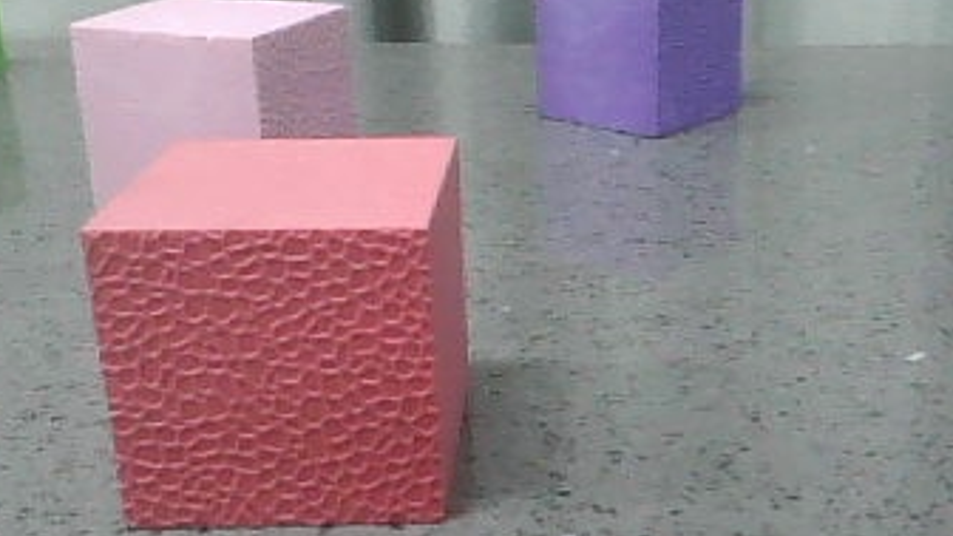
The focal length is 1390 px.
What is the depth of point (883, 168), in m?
0.71
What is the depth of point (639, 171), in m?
0.54
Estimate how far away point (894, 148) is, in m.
0.71
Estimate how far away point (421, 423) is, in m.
0.26
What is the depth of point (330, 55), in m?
0.45
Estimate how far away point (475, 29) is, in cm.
71.6
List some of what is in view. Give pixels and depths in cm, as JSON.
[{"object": "pink foam cube", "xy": [191, 69], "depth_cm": 41.0}, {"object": "dark purple foam cube", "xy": [648, 46], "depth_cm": 51.8}, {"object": "red textured foam cube", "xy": [285, 321], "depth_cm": 25.0}]
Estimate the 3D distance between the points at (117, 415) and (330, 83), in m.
0.22
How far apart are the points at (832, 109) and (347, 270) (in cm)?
51.4
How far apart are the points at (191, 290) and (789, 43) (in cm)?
53.8
